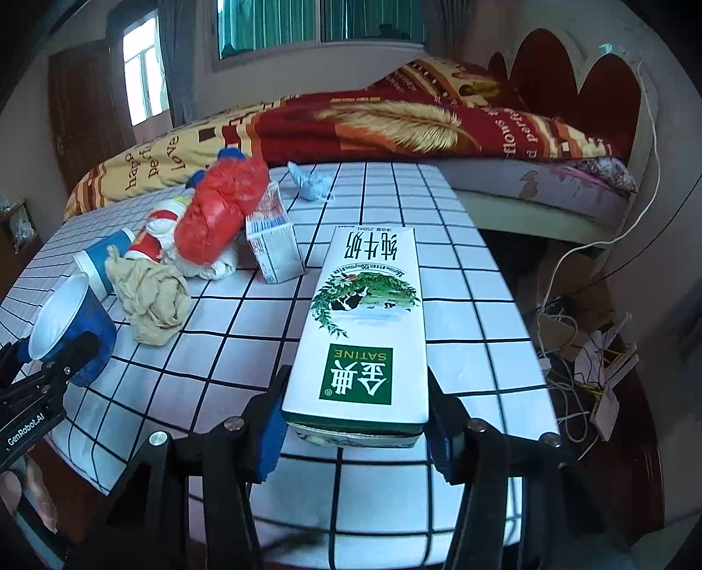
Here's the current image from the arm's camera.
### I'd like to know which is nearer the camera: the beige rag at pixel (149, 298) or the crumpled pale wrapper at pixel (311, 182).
The beige rag, it seems.

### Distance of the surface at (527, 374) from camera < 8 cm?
no

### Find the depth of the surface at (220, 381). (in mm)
Approximately 154 mm.

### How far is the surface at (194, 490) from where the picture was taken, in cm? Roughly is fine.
I'd estimate 10 cm.

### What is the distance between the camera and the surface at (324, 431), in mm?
92 mm.

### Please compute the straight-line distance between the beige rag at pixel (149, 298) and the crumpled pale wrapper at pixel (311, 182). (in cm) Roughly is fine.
About 23 cm, straight-line.

